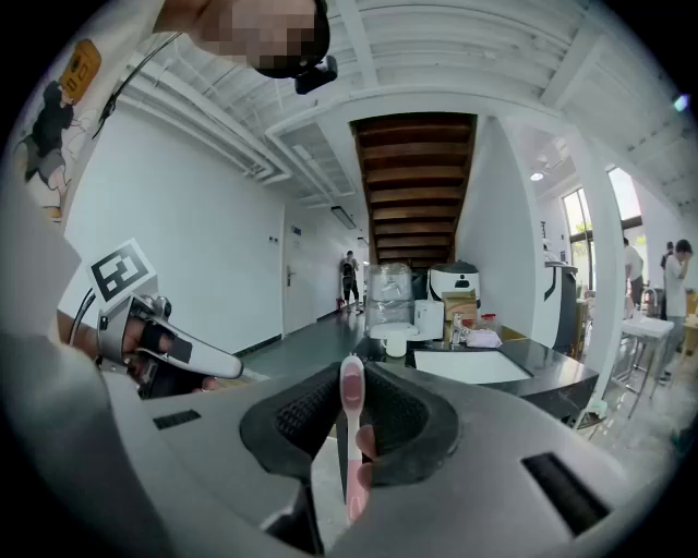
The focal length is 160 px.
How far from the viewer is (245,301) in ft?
6.259

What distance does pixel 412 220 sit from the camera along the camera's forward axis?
2427 mm

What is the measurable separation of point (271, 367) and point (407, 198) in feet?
8.750

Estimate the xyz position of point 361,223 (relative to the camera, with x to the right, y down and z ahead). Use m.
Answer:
(0.301, -1.597, 4.594)

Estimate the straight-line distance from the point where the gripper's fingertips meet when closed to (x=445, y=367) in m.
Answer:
0.654

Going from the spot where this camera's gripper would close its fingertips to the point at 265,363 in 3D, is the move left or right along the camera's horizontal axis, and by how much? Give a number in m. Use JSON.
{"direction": "left", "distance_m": 0.997}

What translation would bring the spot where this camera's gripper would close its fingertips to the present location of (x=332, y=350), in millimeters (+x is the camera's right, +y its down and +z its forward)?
(-255, 929, 2057)

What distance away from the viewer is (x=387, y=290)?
1.911m

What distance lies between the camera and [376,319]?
1912 millimetres

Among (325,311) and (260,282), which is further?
(325,311)

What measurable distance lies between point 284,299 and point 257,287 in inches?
22.55

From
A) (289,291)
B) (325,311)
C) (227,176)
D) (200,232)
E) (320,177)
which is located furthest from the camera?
(325,311)

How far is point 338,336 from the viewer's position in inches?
108.90

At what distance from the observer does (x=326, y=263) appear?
3988 millimetres

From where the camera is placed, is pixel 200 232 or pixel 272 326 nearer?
pixel 200 232

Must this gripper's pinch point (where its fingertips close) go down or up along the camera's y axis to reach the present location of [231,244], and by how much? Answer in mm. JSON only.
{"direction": "up", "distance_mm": 468}

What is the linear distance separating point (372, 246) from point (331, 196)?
117.7cm

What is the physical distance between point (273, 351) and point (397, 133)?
3.076 metres

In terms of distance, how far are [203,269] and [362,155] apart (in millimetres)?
2173

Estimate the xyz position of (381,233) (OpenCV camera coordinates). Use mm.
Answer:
(489, -742, 2597)

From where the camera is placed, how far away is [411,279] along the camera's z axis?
1928 millimetres

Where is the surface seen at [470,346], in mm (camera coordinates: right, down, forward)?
(615, 344, 707)

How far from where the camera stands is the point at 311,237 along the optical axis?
3345mm

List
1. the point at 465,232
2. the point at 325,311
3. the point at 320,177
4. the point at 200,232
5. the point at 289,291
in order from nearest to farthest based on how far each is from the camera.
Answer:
the point at 200,232 → the point at 465,232 → the point at 320,177 → the point at 289,291 → the point at 325,311

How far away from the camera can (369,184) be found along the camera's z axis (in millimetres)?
2002

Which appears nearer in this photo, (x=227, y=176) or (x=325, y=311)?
(x=227, y=176)

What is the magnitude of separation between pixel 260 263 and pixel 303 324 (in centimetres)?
149.8
